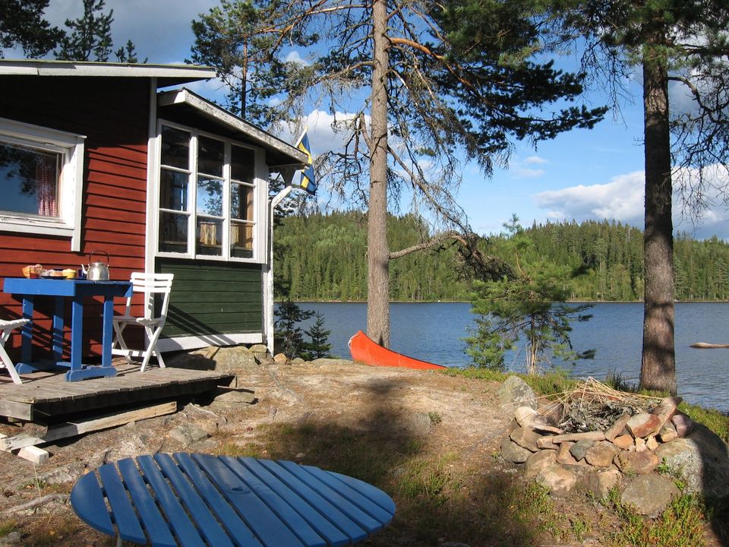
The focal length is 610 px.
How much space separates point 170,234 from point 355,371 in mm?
3496

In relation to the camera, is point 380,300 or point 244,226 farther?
point 380,300

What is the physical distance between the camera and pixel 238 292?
969 cm

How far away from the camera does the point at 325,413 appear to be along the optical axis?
6895mm

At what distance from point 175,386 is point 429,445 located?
2.65m

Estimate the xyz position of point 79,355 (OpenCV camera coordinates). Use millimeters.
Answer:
(-2809, 804, 6035)

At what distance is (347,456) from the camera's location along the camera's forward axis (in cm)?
547

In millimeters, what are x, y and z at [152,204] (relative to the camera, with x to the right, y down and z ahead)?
(-2894, -937, 8352)

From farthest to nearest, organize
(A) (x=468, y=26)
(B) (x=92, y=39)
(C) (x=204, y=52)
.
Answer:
(B) (x=92, y=39)
(C) (x=204, y=52)
(A) (x=468, y=26)

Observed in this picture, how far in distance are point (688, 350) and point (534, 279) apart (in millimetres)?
13159

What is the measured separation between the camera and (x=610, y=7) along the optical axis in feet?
30.3

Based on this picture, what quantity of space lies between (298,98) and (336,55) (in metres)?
2.50

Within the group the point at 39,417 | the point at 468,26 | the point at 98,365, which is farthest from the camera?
the point at 468,26

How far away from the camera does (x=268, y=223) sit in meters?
10.3

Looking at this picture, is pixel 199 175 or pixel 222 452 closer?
pixel 222 452

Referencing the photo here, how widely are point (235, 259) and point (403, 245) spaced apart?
13.0 m

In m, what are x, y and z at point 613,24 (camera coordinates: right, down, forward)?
(3.82, -3.82, 9.41)

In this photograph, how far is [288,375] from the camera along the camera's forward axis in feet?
29.3

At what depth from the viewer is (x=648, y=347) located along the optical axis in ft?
31.8

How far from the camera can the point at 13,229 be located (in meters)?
6.64

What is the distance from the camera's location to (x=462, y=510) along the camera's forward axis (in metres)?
4.57

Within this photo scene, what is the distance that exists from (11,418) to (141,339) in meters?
3.11

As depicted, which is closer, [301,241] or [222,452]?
[222,452]
